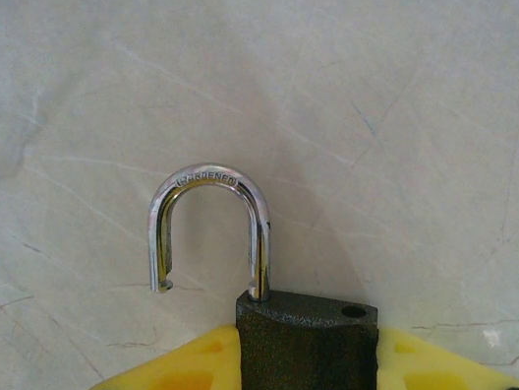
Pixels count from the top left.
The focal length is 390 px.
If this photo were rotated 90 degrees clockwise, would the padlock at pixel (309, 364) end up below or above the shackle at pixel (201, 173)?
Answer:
Below
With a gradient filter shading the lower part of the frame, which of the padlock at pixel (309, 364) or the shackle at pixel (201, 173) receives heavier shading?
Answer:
The padlock
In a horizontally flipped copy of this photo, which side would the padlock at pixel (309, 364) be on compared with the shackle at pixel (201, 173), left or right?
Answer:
Left
